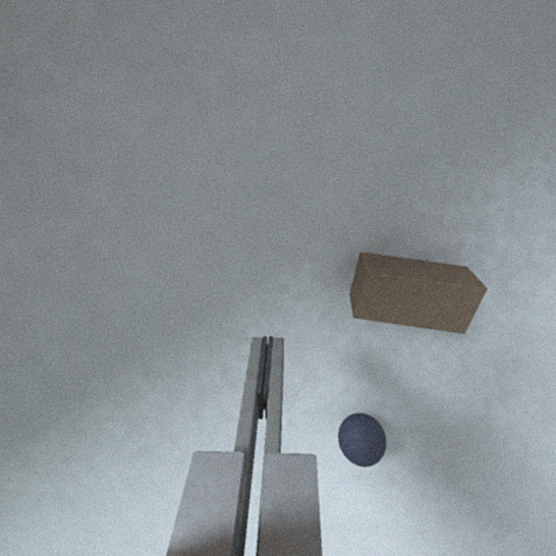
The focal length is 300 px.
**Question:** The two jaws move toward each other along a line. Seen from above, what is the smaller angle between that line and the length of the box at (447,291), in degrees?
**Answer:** 6°

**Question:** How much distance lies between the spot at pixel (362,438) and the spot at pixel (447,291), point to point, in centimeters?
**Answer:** 15.1 centimeters

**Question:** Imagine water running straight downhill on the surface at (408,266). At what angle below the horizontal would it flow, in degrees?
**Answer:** 90°

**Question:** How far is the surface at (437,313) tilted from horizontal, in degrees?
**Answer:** 0°

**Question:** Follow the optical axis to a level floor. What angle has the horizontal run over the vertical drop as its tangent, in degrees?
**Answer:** 30°

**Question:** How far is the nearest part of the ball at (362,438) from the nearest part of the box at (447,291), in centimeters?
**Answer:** 11.5 centimeters

